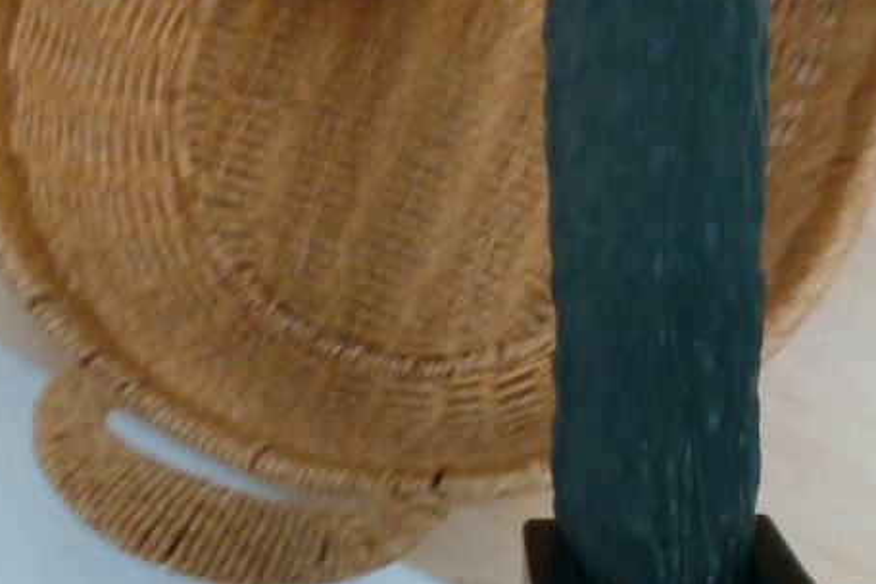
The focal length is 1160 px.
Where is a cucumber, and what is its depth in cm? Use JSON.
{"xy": [656, 319], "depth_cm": 16.4}
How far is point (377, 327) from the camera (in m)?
0.384
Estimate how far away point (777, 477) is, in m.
0.382
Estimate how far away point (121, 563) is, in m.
0.398
